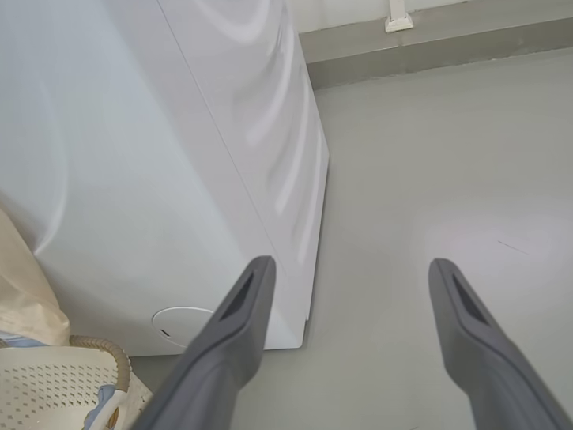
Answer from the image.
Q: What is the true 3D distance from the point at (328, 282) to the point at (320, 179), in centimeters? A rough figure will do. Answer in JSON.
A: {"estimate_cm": 19}
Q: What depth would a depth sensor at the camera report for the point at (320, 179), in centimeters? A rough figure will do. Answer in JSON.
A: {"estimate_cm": 66}
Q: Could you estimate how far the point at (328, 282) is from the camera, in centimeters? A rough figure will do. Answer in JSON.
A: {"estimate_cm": 56}
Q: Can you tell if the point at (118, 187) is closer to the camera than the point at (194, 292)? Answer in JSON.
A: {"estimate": true}
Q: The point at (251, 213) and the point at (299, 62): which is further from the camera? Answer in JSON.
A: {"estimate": "point at (299, 62)"}
